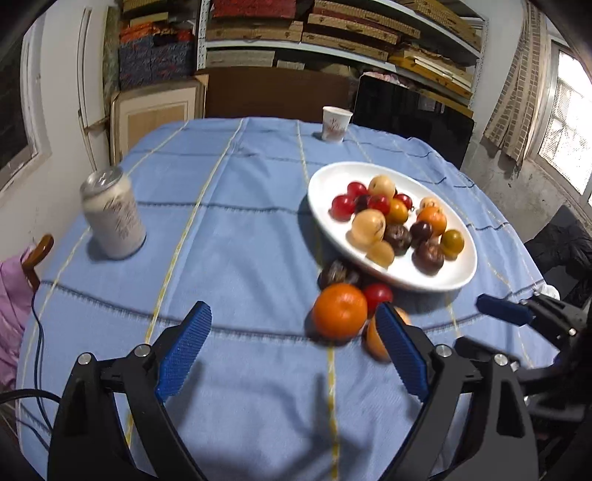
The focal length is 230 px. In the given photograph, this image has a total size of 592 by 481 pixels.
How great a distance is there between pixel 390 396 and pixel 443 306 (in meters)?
0.129

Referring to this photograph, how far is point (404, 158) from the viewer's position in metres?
0.532

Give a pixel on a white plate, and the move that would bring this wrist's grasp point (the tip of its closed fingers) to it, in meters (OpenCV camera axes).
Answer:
(326, 185), offset (0.047, -0.116, 0.177)

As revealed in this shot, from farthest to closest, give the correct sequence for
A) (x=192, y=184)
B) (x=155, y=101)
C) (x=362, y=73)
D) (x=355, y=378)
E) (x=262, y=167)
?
(x=362, y=73), (x=155, y=101), (x=262, y=167), (x=192, y=184), (x=355, y=378)

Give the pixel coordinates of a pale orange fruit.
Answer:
(374, 339)

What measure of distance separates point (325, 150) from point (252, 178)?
0.216 m

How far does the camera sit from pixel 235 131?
495mm

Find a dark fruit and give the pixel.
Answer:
(335,273)

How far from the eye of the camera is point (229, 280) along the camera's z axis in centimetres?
21.2

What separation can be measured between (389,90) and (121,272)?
1.447 m

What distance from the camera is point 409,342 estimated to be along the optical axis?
0.077 m

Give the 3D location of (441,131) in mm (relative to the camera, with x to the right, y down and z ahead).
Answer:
(1035, -781, 1194)

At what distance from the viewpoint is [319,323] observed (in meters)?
0.168

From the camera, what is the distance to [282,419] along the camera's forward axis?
0.426ft

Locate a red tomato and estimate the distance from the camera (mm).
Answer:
(378, 294), 193 mm

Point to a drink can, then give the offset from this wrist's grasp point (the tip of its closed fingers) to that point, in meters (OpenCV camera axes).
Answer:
[113,215], offset (-0.174, -0.063, 0.039)

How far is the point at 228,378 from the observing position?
148 mm

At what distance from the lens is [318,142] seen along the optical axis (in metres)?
0.504

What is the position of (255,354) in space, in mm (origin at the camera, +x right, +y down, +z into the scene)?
(-30, 88, 165)

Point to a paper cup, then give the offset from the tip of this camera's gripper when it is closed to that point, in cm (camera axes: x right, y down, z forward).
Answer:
[336,124], offset (10.1, -31.2, 34.0)

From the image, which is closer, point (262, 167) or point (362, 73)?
point (262, 167)

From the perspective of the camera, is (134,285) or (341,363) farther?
(134,285)

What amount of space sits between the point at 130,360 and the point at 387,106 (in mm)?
1478
